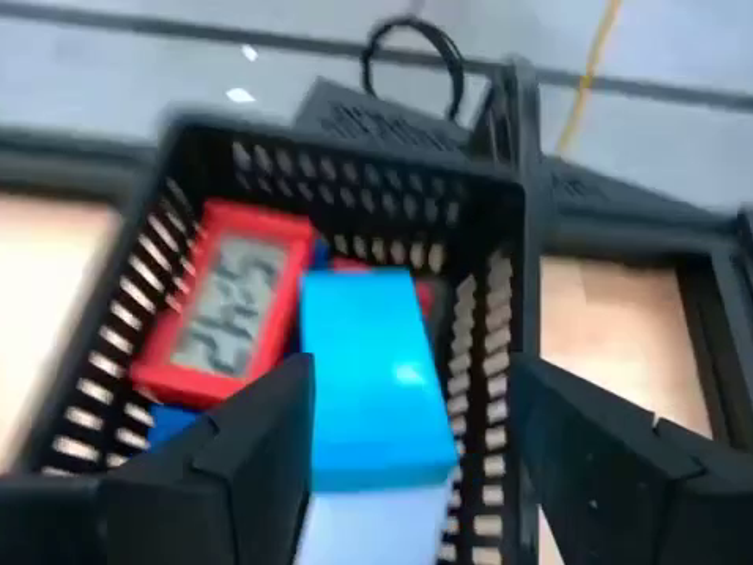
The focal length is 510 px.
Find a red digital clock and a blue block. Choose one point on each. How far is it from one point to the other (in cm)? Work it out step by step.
Red digital clock: pixel (218, 340), depth ~ 14.7 cm
Blue block: pixel (382, 424), depth ~ 13.9 cm
Difference in the image plane ~ 5.2 cm
Depth difference = 14.7 - 13.9 = 0.8 cm
Total distance = sqrt(difference in the image plane**2 + depth difference**2) = sqrt(5.2**2 + 0.8**2) = 5.3 cm
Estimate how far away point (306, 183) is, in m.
0.174
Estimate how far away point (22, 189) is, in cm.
20.5
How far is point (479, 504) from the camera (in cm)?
13.8
